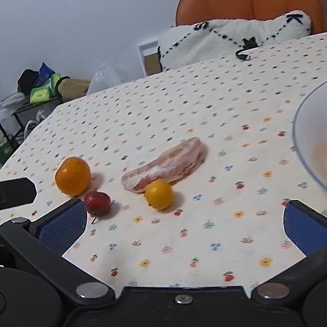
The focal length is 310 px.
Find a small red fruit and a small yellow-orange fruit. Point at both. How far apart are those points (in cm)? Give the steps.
Small red fruit: pixel (97, 202), depth ≈ 26.3 cm
Small yellow-orange fruit: pixel (159, 194), depth ≈ 24.9 cm
Offset across the image ≈ 5.7 cm
Depth offset = 26.3 − 24.9 = 1.4 cm
Distance = √(offset across the image² + depth offset²) = √(5.7² + 1.4²) = 5.9 cm
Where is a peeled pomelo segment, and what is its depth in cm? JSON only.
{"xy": [165, 165], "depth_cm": 27.9}
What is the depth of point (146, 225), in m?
0.25
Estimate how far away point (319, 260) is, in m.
0.07
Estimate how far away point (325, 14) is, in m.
1.54
